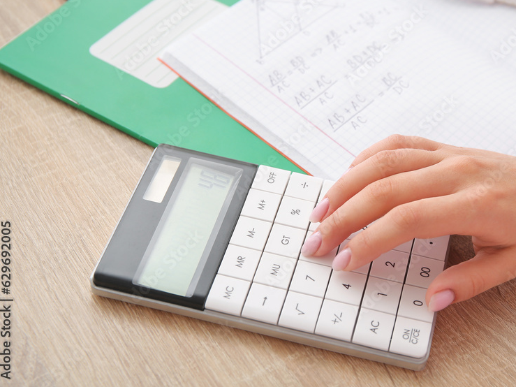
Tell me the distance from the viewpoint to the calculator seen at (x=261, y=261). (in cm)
29.4 cm
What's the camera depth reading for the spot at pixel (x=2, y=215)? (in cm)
31.5 cm
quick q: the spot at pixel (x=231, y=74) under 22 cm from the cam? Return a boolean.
false
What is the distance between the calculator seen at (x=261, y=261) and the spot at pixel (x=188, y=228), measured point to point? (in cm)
3.7 cm
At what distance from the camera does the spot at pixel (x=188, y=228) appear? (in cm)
30.3 cm
